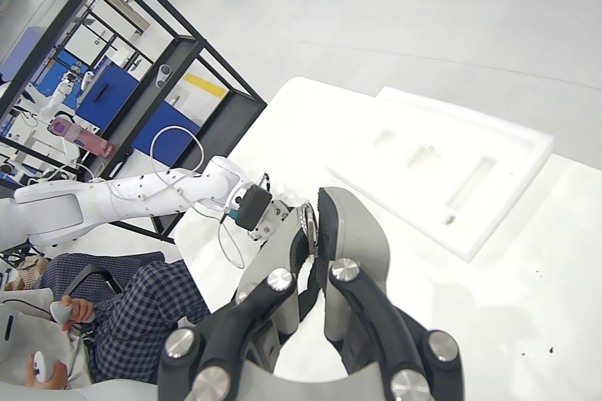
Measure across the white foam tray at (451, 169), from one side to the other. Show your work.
True span ≈ 21.0 cm
Edges: (400, 218), (470, 110)
Span in the image = √((470 - 400)² + (218 - 110)²) = 129 px
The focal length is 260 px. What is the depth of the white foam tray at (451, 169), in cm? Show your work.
Depth = focal length · true span / span in the image = 260 · 21.0 / 129 = 42.3 cm
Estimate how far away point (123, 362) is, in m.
0.700
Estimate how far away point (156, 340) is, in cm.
75.1
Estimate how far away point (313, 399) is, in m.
0.057
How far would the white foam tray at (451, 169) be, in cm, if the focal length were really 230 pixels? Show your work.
Depth = focal length · true span / span in the image = 230 · 21.0 / 129 = 37.4 cm
